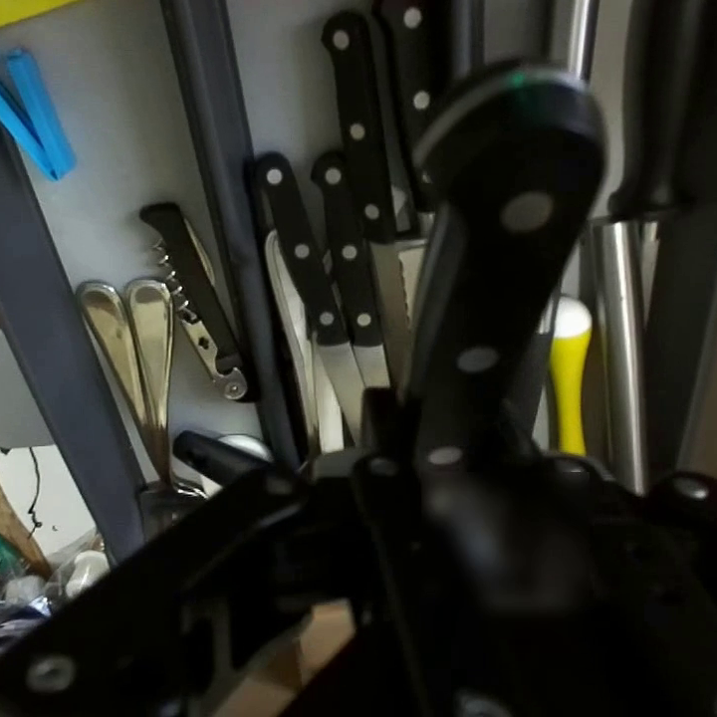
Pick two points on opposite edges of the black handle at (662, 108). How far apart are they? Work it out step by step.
Real span ≈ 2.6 cm
Endpoints: (624, 104), (687, 112)
Span in the image = √((687 − 624)² + (112 − 104)²) = 64 px
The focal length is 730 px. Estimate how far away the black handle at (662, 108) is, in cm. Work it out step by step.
Depth = focal length × real span / span in the image = 730 × 2.6 / 64 = 29.7 cm
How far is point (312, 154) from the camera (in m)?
0.347
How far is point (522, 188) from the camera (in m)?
0.092
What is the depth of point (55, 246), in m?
0.377
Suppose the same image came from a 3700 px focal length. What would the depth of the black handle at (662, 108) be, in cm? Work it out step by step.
Depth = focal length × real span / span in the image = 3700 × 2.6 / 64 = 150.3 cm
